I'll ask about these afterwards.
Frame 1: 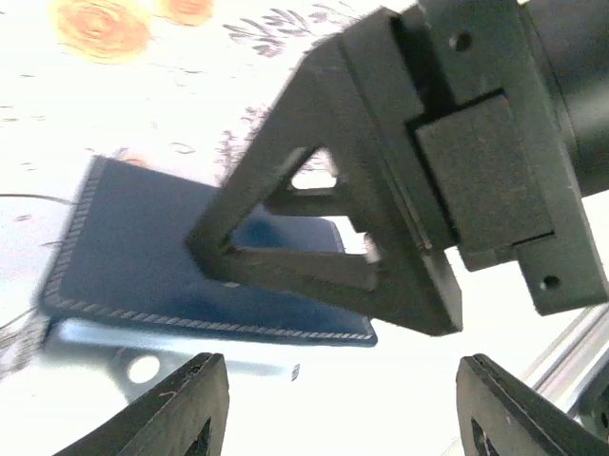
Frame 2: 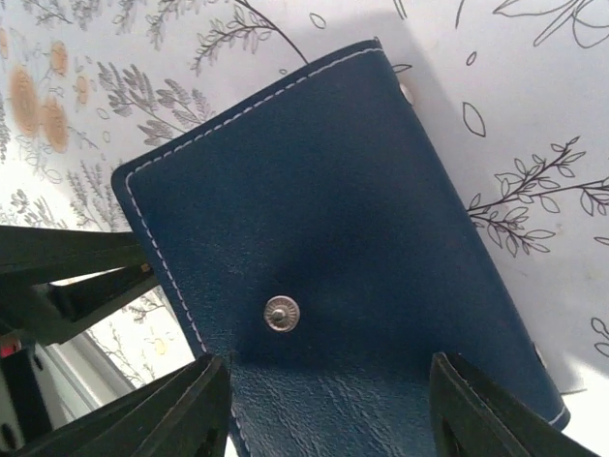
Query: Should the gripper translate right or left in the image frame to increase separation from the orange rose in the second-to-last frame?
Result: right
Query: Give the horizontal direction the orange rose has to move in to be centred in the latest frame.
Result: right
